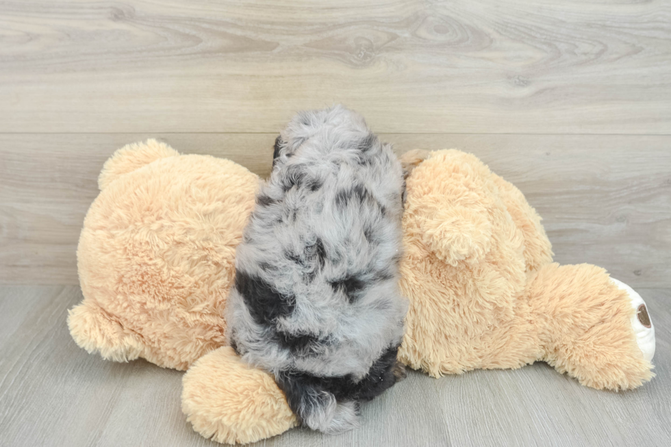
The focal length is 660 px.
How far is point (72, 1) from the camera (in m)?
0.749
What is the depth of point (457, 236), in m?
0.626
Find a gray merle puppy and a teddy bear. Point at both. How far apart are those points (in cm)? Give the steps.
Gray merle puppy: pixel (323, 270), depth ≈ 60.4 cm
Teddy bear: pixel (442, 284), depth ≈ 67.8 cm
Offset in the image plane ≈ 12.2 cm
Depth offset = 67.8 - 60.4 = 7.4 cm
Total distance = sqrt(offset in the image plane^2 + depth offset^2) = sqrt(12.2^2 + 7.4^2) = 14.3 cm
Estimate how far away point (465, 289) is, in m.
0.677
